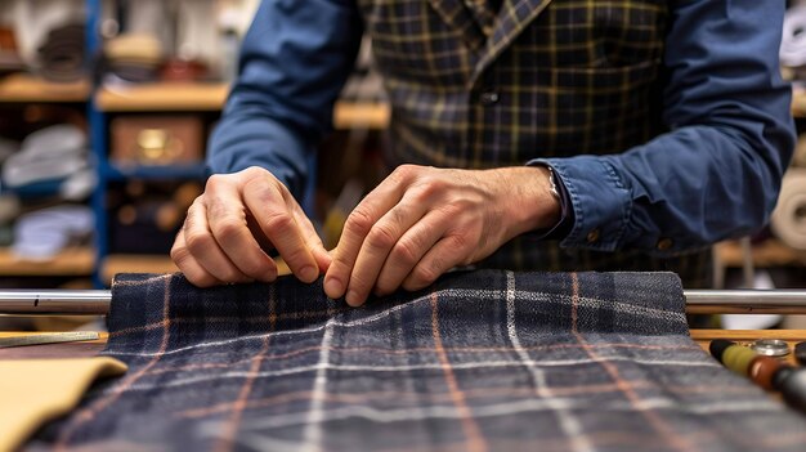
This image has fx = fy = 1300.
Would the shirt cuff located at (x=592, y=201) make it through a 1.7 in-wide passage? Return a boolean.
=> false
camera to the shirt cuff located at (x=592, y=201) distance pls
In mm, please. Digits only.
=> 956
